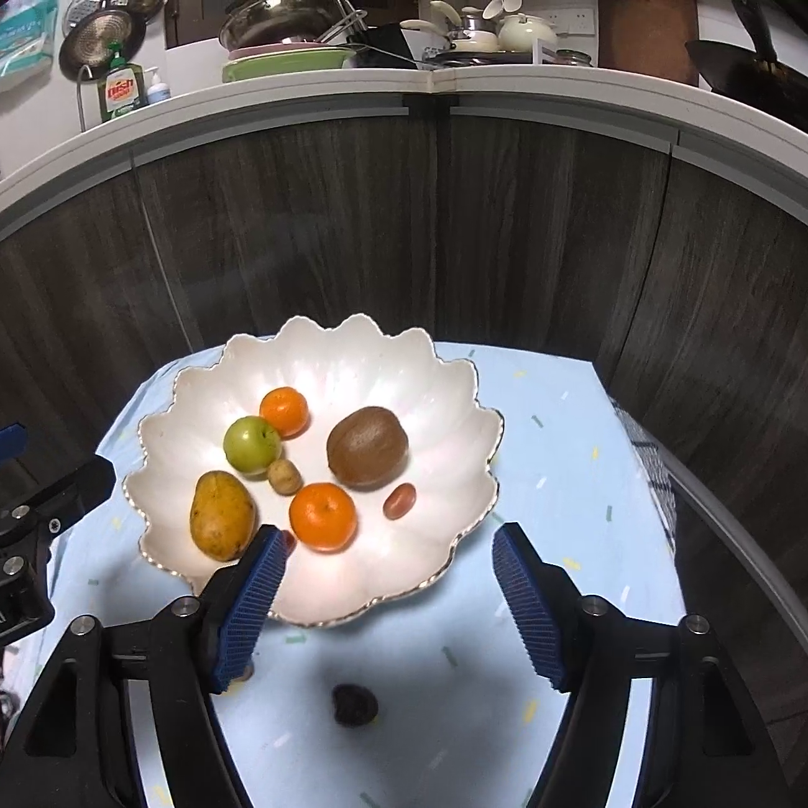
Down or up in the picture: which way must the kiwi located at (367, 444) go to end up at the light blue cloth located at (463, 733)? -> Down.
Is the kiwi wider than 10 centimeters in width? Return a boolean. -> False
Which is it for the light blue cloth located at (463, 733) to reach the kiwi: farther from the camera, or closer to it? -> Farther.
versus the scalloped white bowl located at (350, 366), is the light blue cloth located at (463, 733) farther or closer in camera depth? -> Closer.
